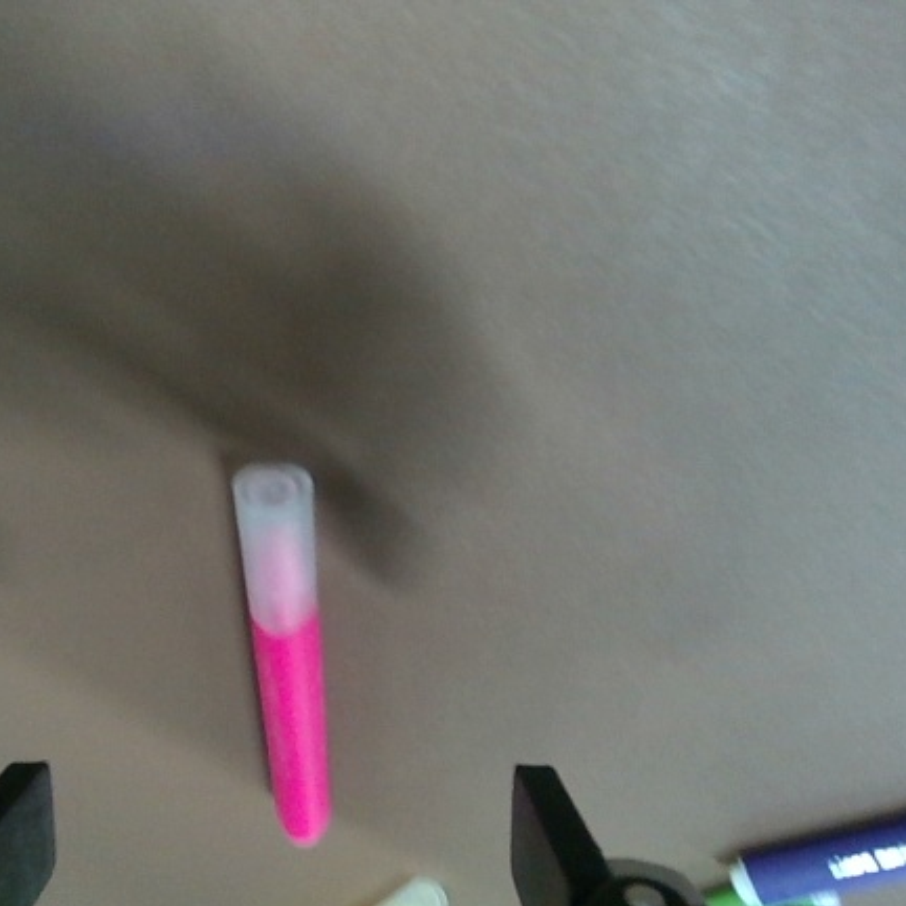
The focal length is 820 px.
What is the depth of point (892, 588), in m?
0.177
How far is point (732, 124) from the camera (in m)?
0.117
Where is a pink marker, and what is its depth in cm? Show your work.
Position in the image: (288, 672)
Endpoints: (252, 657), (321, 652)
Size in the image = √((321 - 252)² + (657 - 652)²) = 69 px
Physical size ≈ 1.6 cm
Depth = focal length · physical size / size in the image = 820 · 1.6 / 69 = 19.0 cm
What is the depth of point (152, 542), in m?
0.176
